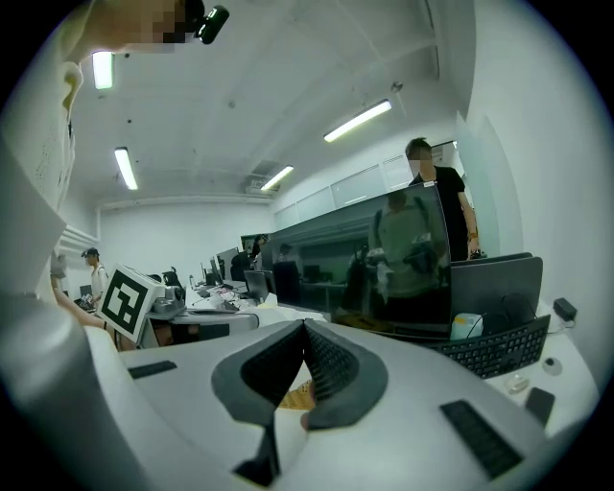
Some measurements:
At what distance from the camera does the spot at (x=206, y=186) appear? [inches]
141.7 in or so.
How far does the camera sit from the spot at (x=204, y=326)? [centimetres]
12.7 cm.
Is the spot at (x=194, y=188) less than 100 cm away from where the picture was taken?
Nope.
